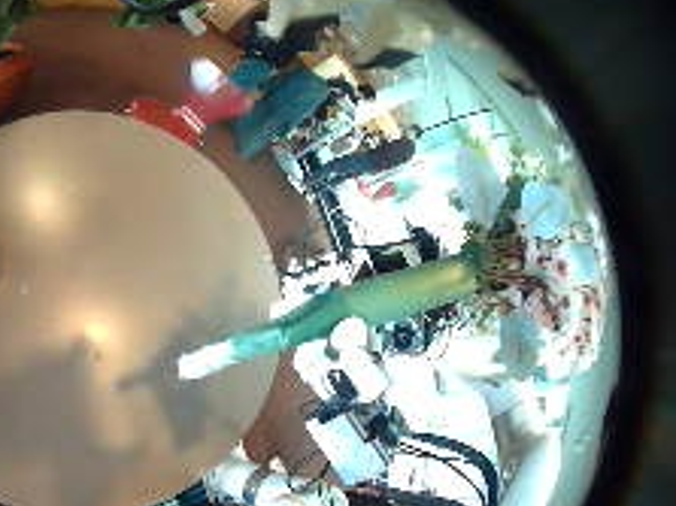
**Question:** Give me the direct distance from point 237,177 to point 365,180. Answer in mm. Just the number.
**Answer:** 1833

**Question:** Is it point 265,195 or point 365,180 that's closer to the camera?
**Answer:** point 265,195

**Question:** Give me the direct distance from point 265,195 to point 368,383. Answer in mm. Just the number.
**Answer:** 2509

**Question:** Let me know the depth of point 168,440. Answer in mm. Just the number.
**Answer:** 212

**Question:** If you measured from the camera, would point 237,177 or point 368,383 be closer?
**Answer:** point 368,383

